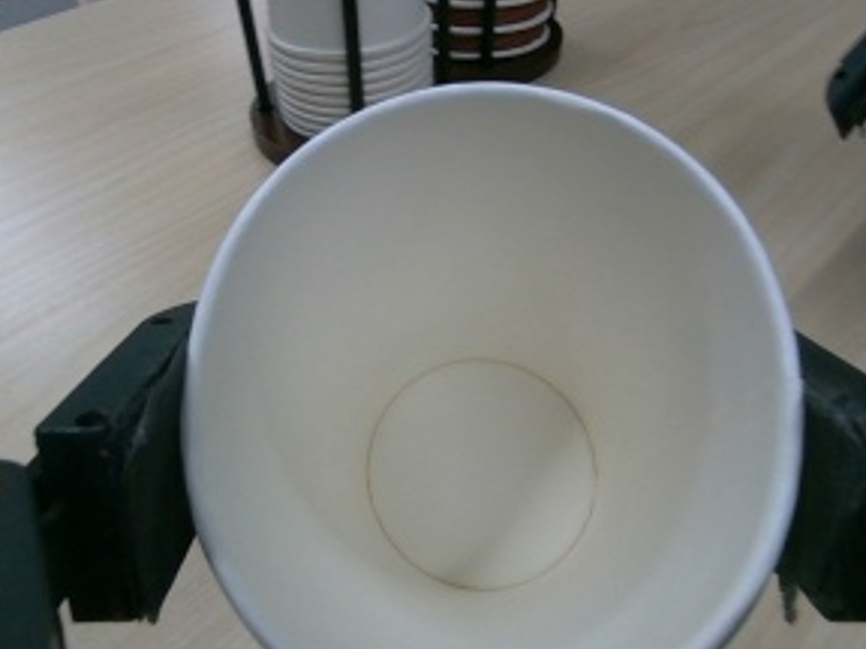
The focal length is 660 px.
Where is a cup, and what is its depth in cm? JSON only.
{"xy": [485, 383], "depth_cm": 13.3}
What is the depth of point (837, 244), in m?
0.257
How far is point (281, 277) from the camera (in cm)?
8.9
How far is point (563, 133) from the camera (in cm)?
8.9
